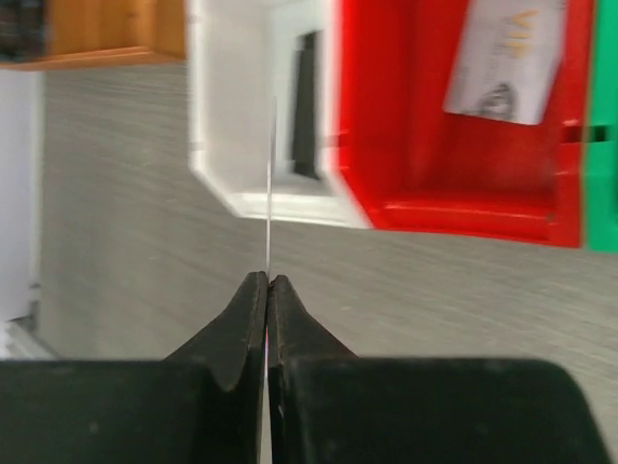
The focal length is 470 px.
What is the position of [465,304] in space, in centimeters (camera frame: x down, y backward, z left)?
(4.8, -31.4, -10.2)

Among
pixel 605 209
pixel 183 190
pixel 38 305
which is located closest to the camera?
pixel 605 209

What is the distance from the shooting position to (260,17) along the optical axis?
0.354m

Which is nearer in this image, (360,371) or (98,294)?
(360,371)

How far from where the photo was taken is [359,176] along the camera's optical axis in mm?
271

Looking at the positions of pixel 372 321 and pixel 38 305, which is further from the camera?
pixel 38 305

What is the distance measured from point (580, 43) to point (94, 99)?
1.618 feet

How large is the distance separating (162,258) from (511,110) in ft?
1.173

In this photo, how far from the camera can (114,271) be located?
1.770ft

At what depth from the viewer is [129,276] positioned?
52.3 cm

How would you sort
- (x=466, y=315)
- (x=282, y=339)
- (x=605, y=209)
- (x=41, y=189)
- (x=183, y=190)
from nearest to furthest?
(x=282, y=339), (x=605, y=209), (x=466, y=315), (x=183, y=190), (x=41, y=189)

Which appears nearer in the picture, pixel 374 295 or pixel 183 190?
pixel 374 295

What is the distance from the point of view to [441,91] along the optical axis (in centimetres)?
29.9

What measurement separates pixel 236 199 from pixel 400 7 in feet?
0.568

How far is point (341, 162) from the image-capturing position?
263 millimetres

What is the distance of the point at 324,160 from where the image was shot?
0.884ft

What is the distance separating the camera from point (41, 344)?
68.2 centimetres

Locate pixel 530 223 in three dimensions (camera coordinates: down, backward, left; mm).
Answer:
(-4, -249, -114)

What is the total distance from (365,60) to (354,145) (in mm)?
48

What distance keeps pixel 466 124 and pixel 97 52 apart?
0.344 m

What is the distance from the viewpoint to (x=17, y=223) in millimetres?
710

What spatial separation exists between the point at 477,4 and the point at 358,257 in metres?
0.181

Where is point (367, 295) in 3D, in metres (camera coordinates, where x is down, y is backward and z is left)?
(0.047, -0.354, -0.043)
